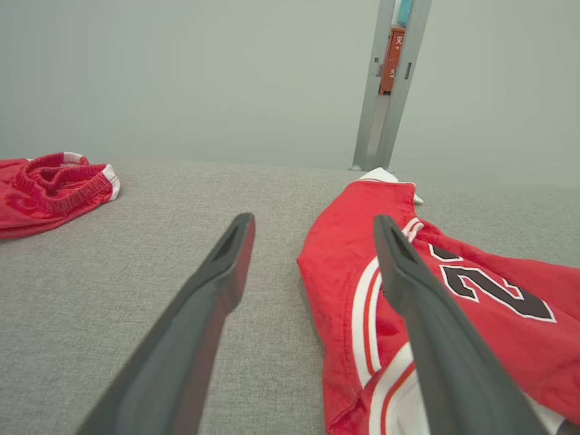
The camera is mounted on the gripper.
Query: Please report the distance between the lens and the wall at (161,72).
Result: 25.6 inches
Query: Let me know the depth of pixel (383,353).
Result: 7.1 inches
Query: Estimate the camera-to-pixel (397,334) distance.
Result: 7.4 inches
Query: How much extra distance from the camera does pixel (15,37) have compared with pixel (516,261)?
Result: 14.3 inches
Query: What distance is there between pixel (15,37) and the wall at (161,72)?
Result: 12.0 inches
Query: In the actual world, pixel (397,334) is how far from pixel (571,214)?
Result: 15.5 inches
